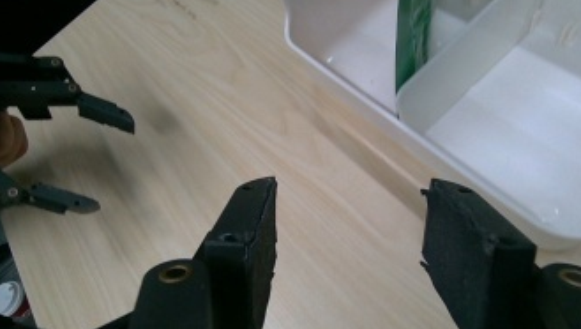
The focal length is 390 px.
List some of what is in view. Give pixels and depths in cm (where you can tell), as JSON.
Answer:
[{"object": "packet", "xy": [415, 20]}, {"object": "white divider wall", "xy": [470, 46], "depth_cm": 22.1}]

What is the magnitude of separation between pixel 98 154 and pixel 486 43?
329mm

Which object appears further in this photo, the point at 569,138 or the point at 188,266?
the point at 569,138

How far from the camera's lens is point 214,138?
0.318 m

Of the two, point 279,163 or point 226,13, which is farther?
point 226,13

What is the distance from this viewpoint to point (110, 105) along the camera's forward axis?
0.289 metres

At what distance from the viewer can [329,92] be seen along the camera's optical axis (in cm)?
29.7

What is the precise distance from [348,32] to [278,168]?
125 millimetres

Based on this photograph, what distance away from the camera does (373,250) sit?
0.756 ft

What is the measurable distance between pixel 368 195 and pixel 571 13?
167 mm

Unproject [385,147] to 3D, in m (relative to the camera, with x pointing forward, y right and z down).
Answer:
(0.258, 0.065, -0.011)

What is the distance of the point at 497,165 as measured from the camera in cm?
22.5

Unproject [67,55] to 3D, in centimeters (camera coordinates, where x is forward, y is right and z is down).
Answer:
(45.2, -25.1, -12.2)

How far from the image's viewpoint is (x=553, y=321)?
5.6 centimetres

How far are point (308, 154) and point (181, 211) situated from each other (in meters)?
0.107

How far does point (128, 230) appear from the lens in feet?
1.008

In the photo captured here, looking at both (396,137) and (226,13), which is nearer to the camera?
(396,137)

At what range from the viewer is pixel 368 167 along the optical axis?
0.257 metres
